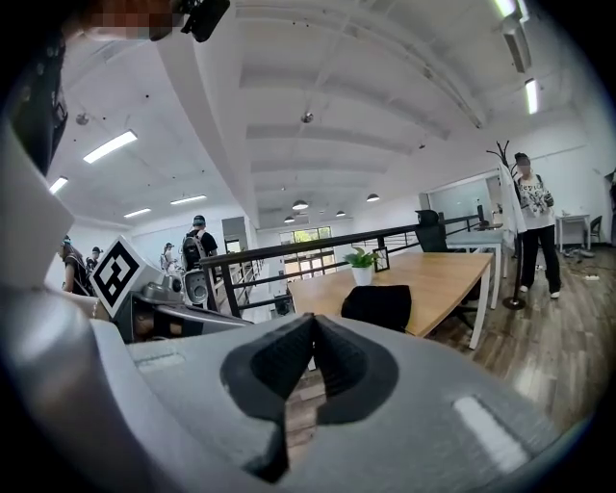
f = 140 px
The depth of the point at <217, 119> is 0.93 meters.
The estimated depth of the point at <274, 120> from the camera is 2.57 meters.
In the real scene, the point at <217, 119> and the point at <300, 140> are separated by 2.92 meters, point to point.
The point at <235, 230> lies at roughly 4.99 meters from the camera.
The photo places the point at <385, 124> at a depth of 2.95 meters.
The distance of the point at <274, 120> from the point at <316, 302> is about 3.59 meters.
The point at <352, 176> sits 5.76 meters from the camera.
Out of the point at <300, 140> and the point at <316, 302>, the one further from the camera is the point at <300, 140>.
